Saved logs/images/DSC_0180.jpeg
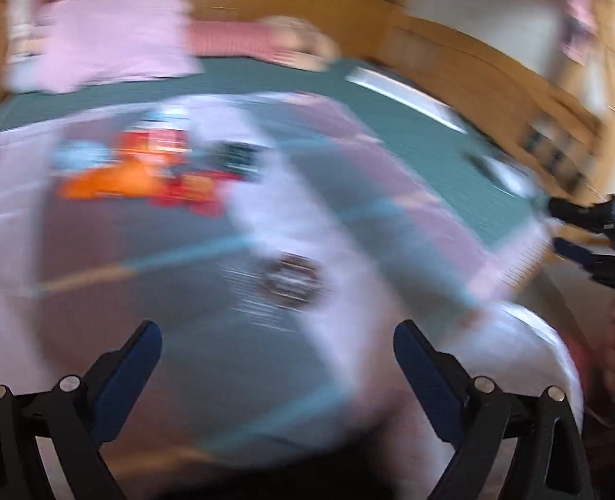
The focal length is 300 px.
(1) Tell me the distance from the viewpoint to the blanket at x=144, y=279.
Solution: 277 millimeters.
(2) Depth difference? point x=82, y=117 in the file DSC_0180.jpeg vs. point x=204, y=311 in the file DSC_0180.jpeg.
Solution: 159 millimeters.
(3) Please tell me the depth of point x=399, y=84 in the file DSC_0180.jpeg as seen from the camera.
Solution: 1301 millimeters.
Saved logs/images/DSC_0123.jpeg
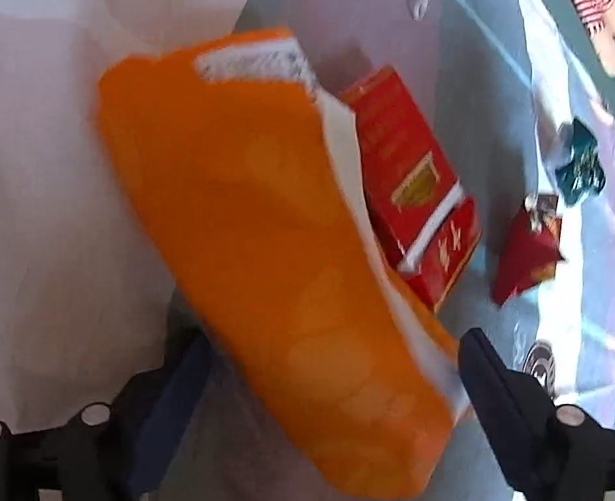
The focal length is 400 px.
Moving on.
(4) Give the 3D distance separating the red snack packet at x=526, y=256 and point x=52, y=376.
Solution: 237 millimeters.
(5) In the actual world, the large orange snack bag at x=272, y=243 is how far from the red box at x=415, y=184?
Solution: 82 millimeters.
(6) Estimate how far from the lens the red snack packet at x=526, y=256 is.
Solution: 214 millimeters.
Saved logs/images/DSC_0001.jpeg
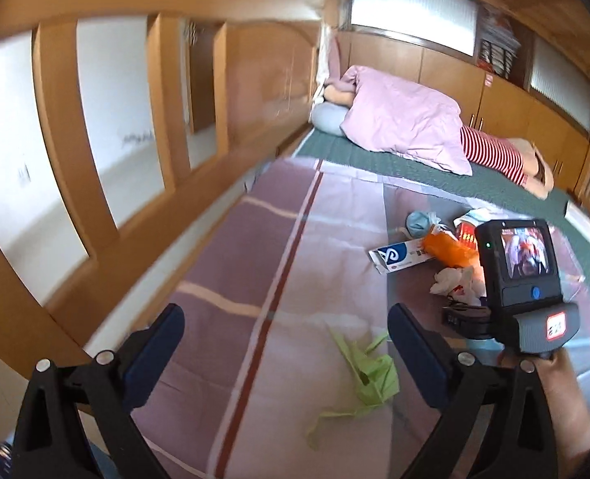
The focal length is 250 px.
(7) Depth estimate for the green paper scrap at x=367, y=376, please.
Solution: 206 millimeters.
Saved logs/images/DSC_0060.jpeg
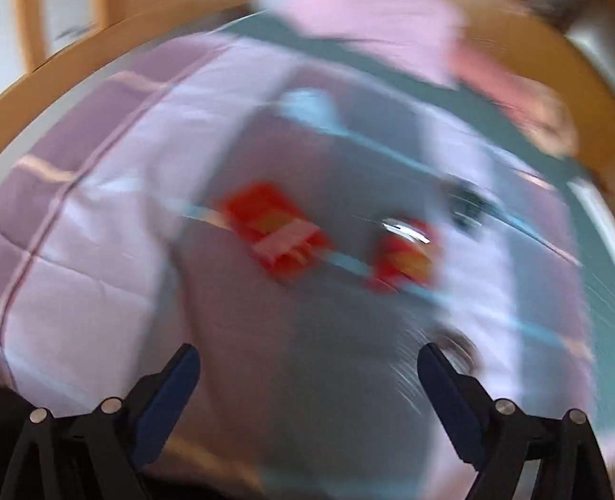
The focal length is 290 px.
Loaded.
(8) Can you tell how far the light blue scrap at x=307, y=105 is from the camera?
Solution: 352 millimeters.
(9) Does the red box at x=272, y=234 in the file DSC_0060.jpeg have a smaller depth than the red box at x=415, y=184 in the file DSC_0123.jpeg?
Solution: No.
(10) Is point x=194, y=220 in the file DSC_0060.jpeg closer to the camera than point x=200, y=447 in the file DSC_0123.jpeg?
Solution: No.
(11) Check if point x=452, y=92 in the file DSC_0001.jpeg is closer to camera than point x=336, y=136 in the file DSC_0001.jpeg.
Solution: No.
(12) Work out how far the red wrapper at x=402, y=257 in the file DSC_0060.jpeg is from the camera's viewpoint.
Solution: 259 millimeters.
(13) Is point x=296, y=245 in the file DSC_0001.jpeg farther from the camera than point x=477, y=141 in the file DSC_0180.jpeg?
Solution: No.
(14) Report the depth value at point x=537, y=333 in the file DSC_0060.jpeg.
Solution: 298 millimeters.
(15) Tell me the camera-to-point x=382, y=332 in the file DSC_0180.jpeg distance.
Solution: 326 millimeters.
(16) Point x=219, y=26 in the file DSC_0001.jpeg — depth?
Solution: 260 millimeters.
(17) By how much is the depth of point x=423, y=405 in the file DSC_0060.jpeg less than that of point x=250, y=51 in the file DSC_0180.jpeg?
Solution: 688 millimeters.
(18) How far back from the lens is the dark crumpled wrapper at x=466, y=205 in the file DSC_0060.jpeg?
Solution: 322 millimeters.
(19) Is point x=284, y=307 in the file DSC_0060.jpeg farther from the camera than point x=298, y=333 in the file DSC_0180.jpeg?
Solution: No.
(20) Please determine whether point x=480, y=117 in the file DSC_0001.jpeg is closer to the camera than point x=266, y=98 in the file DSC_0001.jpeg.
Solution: No.
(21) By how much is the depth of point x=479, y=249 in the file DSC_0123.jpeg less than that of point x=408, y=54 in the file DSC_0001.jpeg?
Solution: 723 millimeters.
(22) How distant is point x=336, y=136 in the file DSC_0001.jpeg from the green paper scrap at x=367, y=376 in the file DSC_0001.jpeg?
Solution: 808 millimeters.
